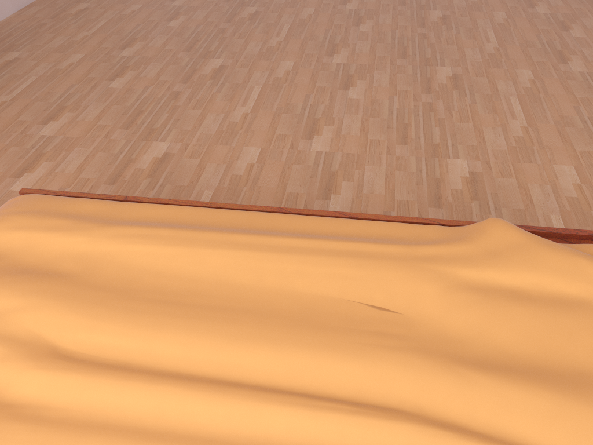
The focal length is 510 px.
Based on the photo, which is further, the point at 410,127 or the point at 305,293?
the point at 410,127

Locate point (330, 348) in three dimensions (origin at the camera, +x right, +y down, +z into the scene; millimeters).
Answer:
(57, 210, 855)

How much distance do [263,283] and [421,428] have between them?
0.40m

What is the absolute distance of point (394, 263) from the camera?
1.01 m

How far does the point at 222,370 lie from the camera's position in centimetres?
84

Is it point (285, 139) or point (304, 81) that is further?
point (304, 81)

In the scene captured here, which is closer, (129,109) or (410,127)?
(410,127)

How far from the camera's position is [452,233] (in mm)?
1103

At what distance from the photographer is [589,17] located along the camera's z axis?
9.63 feet

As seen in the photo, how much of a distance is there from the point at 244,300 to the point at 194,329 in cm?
11

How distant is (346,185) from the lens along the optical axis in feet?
5.83

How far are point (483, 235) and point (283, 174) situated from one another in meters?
0.90

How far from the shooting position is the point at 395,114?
2144 millimetres

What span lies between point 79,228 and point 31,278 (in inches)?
6.2

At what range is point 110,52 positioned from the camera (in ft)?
9.03

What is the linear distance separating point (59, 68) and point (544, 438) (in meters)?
2.67

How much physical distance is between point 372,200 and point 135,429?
3.72ft

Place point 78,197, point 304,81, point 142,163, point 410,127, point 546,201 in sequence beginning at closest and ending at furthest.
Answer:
point 78,197 < point 546,201 < point 142,163 < point 410,127 < point 304,81

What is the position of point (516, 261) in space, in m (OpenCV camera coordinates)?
(0.43, 0.08, 1.01)

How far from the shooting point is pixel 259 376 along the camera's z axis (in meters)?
0.83

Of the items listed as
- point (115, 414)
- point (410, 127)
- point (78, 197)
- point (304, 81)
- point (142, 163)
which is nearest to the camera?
point (115, 414)

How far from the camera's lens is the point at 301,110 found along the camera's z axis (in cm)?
220

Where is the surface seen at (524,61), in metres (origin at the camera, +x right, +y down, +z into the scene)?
(1.11, -0.78, 2.50)
